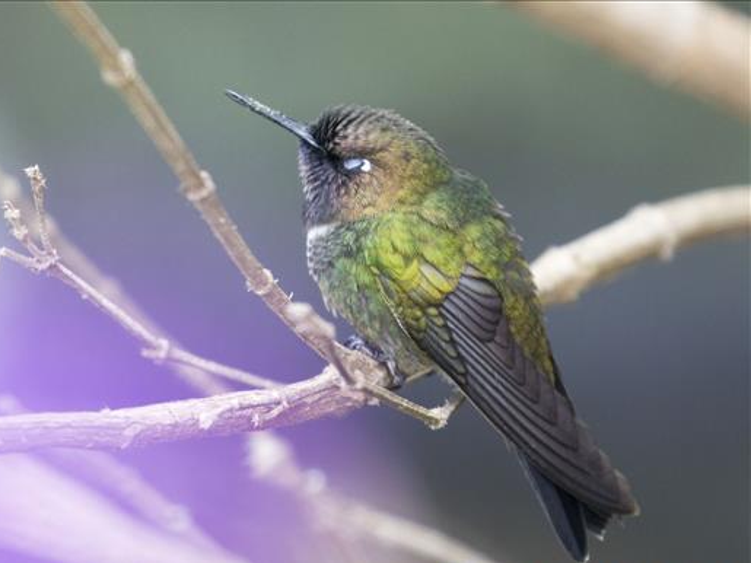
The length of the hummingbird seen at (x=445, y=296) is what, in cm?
Approximately 8.3 centimeters.
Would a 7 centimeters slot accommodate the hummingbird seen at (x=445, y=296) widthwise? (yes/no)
Yes.
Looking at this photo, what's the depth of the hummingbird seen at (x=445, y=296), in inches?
The camera is 9.8 inches from the hummingbird seen at (x=445, y=296).
